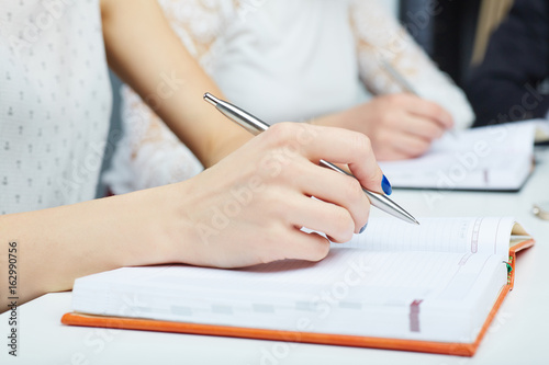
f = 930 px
farther one between the silver pen at column 261, row 127 and the open notebook at column 329, row 291: The silver pen
farther of point column 413, row 292 and point column 19, row 31: Point column 19, row 31
camera depth of point column 356, row 202: 45.0 centimeters
